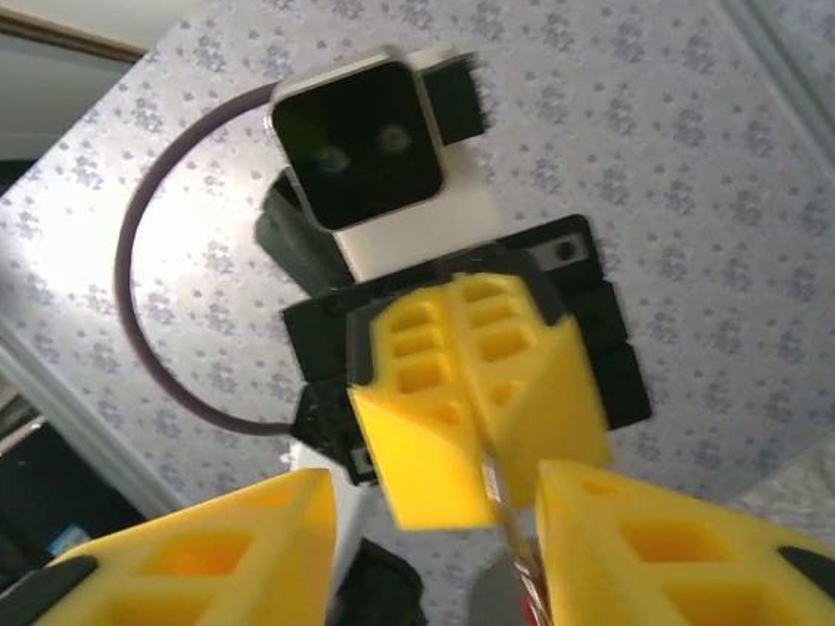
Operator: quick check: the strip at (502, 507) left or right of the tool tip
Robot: right
